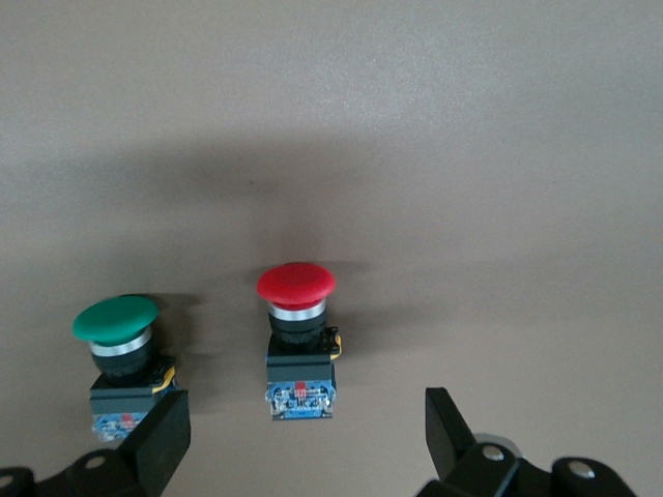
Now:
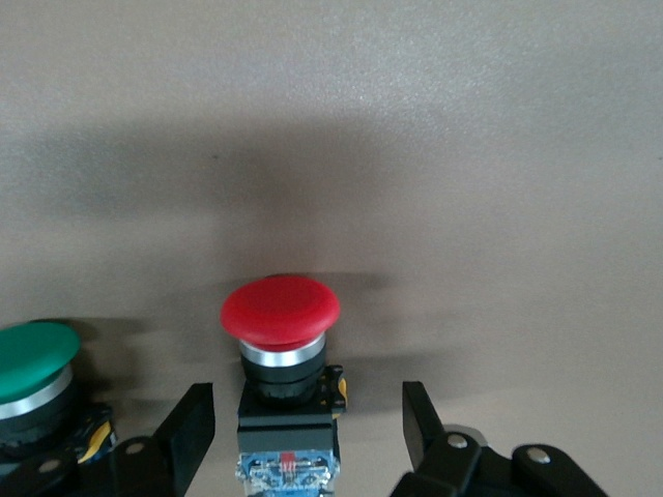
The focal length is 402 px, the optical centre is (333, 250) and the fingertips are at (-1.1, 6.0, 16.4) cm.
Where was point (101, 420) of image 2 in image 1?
[168, 365]
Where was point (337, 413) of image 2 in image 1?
[334, 355]
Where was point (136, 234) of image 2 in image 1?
[194, 233]
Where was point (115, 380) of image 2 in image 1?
[178, 338]
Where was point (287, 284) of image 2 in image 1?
[299, 267]
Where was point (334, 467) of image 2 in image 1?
[332, 393]
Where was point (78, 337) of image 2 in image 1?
[156, 306]
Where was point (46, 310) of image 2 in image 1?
[132, 287]
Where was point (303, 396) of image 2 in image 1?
[311, 343]
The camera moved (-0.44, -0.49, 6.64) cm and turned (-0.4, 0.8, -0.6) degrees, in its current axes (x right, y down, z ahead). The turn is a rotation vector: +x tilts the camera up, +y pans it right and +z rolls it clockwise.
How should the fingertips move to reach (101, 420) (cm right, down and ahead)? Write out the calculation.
Same point in image 1: (168, 365)
Lens distortion: small
Without the rotation = (168, 365) rotated by (0.4, -0.8, 0.6) degrees = (161, 361)
Disparity in x = 161 - 101 = 60 px
Pixels from centre = 161 - 333 = -172 px
Depth = (focal length * move right - pixels from centre * move ahead) / disparity = (402 * (-0.44) - (-172) * 6.64) / 60 = (-176.88 - (-1142.08)) / 60 = 965.2 / 60 = 16.1 cm
Right of the camera = (x - centre x) * depth / focal length = (101 - 333) * 16.1 / 402 = -9.3 cm
Down from the camera = (y - centre y) * depth / focal length = (420 - 250) * 16.1 / 402 = 6.8 cm
From the fingertips = (right, down, depth) - fingertips = (-9.3, 6.8, 16.1) - (-1.1, 6.0, 16.4) = (-8.2, 0.8, -0.3) cm
Would closing now pinch that exact spot? no
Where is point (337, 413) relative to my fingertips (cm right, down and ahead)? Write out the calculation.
Same point in image 1: (334, 355)
Lens distortion: small
Without the rotation = (334, 355) rotated by (0.4, -0.8, 0.6) degrees = (327, 352)
Disparity in y = 352 - 413 = -61 px
Pixels from centre = 352 - 250 = 102 px
Depth = (focal length * move down - pixels from centre * move ahead) / disparity = (402 * (-0.49) - 102 * 6.64) / (-61) = (-196.98 - 677.28) / (-61) = -874.26 / (-61) = 14.3 cm
Right of the camera = (x - centre x) * depth / focal length = (337 - 333) * 14.3 / 402 = 0.1 cm
Down from the camera = (y - centre y) * depth / focal length = (413 - 250) * 14.3 / 402 = 5.8 cm
From the fingertips = (right, down, depth) - fingertips = (0.1, 5.8, 14.3) - (-1.1, 6.0, 16.4) = (1.2, -0.2, -2.1) cm
Would closing now pinch that exact spot? yes
